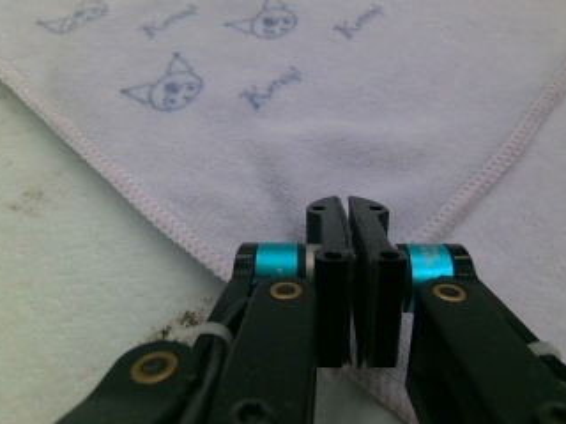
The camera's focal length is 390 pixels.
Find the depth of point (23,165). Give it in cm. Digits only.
13.8
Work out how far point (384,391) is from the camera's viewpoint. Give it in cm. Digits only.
8.1
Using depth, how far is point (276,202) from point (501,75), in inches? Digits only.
4.5
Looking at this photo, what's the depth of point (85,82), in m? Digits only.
0.147
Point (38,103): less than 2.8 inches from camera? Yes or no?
No
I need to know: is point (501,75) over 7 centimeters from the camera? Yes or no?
Yes
